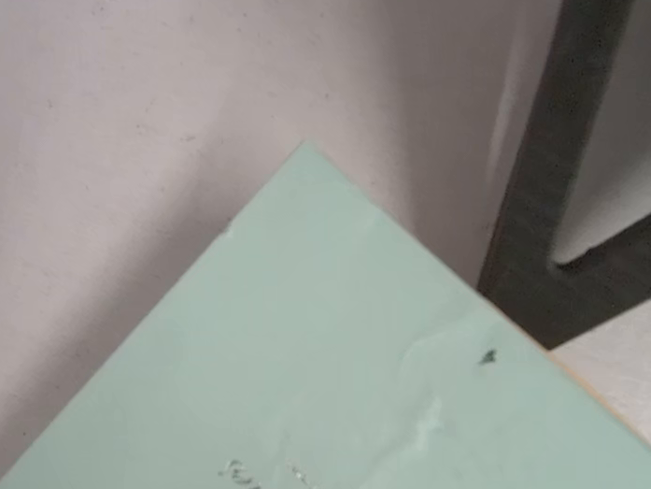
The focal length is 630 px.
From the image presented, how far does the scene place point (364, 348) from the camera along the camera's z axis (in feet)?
0.35

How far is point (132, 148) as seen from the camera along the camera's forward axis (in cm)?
14.7

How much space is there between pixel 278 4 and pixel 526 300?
3.44 inches

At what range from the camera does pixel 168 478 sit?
0.10 m

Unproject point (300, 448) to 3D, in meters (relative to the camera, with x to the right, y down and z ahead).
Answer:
(-0.005, 0.031, 0.101)

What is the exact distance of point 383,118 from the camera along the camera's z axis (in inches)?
6.11

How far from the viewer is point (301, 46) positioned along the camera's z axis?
0.16 meters

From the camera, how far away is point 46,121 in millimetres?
147

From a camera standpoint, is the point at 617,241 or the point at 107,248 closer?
the point at 617,241

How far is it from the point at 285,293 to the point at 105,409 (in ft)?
0.12

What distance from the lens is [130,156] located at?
146mm

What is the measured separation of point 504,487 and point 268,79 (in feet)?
0.32

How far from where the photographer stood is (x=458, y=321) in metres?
0.11

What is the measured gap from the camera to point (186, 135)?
149 mm

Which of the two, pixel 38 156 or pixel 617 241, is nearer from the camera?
pixel 617 241

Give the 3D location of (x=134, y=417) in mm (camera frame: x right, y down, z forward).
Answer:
(-32, 27, 100)

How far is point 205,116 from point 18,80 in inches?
1.88

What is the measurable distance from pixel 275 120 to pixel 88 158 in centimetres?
4.5

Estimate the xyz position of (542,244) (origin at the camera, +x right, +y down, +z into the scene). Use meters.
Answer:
(0.035, 0.001, 0.119)

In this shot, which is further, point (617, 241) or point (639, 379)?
point (639, 379)
